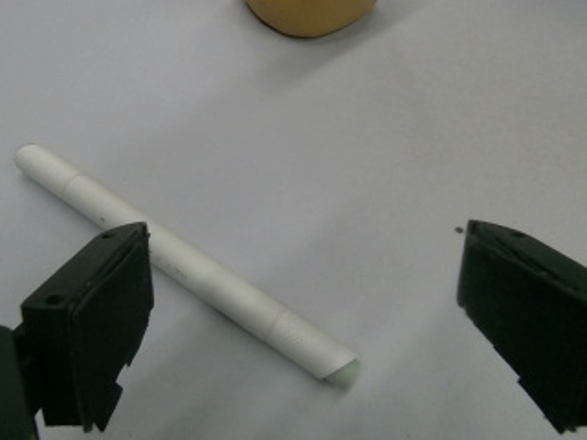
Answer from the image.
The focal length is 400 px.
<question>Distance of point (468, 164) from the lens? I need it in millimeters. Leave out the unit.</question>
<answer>187</answer>
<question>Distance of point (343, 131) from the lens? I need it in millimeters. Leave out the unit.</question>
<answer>188</answer>
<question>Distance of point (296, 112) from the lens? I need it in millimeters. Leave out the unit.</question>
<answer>189</answer>
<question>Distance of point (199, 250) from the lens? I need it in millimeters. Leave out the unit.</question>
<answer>145</answer>
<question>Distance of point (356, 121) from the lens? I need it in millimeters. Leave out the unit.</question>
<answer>192</answer>
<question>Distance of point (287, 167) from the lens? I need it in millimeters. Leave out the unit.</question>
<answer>171</answer>
